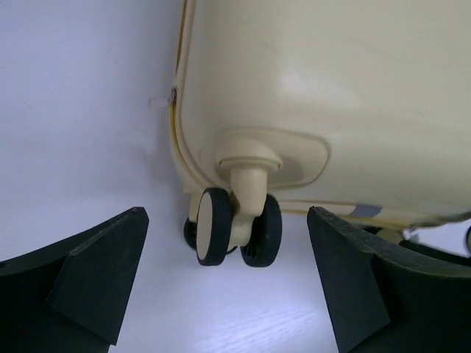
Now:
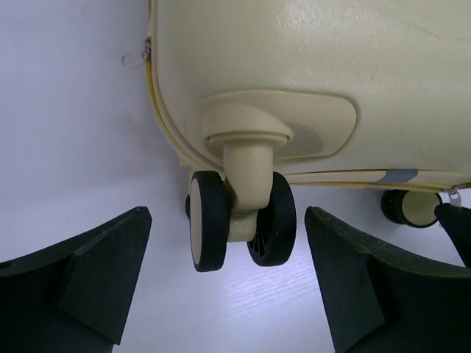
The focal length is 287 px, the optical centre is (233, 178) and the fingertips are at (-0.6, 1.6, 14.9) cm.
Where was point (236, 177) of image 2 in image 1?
[240, 191]
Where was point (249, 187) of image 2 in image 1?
[249, 198]
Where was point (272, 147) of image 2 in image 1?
[267, 171]
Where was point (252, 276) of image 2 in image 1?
[238, 301]
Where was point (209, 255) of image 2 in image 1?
[215, 248]
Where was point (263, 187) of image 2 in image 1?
[259, 200]
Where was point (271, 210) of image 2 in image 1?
[264, 219]
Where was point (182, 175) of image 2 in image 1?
[184, 201]
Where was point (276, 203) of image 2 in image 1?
[267, 213]
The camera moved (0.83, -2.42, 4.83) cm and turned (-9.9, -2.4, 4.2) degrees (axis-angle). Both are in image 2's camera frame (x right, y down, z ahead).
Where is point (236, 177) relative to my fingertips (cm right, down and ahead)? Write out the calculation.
Match in image 1: (240, 191)
Lens distortion: small
Without the rotation = (240, 191) rotated by (9.9, 2.4, -4.2) degrees = (251, 140)
Parallax in y = 140 - 177 = -37 px
Pixels from centre = 140 - 178 = -38 px
Depth = (focal length * move down - pixels from centre * move ahead) / parallax = (287 * (-2.42) - (-38) * 4.83) / (-37) = (-694.54 - (-183.54)) / (-37) = -511 / (-37) = 13.8 cm
Right of the camera = (x - centre x) * depth / focal length = (236 - 233) * 13.8 / 287 = 0.1 cm
Down from the camera = (y - centre y) * depth / focal length = (177 - 178) * 13.8 / 287 = 0.0 cm
From the fingertips = (right, down, depth) - fingertips = (0.1, 0.0, 13.8) - (-0.6, 1.6, 14.9) = (0.7, -1.6, -1.1) cm
Would closing now pinch that exact spot? no
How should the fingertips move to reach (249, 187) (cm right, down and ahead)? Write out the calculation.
Match in image 1: (249, 198)
Lens distortion: small
Without the rotation = (249, 198) rotated by (9.9, 2.4, -4.2) degrees = (261, 147)
Parallax in y = 147 - 187 = -40 px
Pixels from centre = 147 - 178 = -31 px
Depth = (focal length * move down - pixels from centre * move ahead) / parallax = (287 * (-2.42) - (-31) * 4.83) / (-40) = (-694.54 - (-149.73)) / (-40) = -544.81 / (-40) = 13.6 cm
Right of the camera = (x - centre x) * depth / focal length = (249 - 233) * 13.6 / 287 = 0.8 cm
Down from the camera = (y - centre y) * depth / focal length = (187 - 178) * 13.6 / 287 = 0.4 cm
From the fingertips = (right, down, depth) - fingertips = (0.8, 0.4, 13.6) - (-0.6, 1.6, 14.9) = (1.4, -1.2, -1.3) cm
Would closing now pinch that exact spot? maybe
